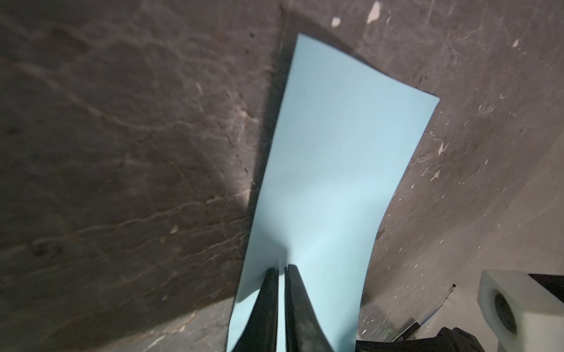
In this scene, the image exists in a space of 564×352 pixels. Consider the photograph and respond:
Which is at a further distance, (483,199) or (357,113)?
(483,199)

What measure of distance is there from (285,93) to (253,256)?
62 mm

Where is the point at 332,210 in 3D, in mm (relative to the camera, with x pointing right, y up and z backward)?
(25, -20, -98)

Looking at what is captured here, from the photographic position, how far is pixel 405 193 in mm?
135

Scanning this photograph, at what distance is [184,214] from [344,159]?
2.60 inches

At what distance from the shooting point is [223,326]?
9.4cm

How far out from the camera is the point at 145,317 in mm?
69

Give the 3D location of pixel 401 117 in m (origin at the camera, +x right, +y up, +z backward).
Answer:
(0.058, 0.022, -0.096)

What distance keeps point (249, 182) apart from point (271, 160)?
10 mm

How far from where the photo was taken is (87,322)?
5.9cm

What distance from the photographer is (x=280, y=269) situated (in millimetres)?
96

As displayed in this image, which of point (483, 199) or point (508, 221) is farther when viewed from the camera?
point (508, 221)

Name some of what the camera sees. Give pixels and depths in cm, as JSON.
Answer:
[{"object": "sheet", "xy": [330, 152], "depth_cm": 8.1}]

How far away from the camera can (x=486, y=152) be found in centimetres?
19.0

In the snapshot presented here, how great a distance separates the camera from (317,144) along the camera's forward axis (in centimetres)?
7.6

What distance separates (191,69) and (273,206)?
0.166 ft

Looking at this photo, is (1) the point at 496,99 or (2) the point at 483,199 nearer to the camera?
(1) the point at 496,99

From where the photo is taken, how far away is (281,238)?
8.8 centimetres
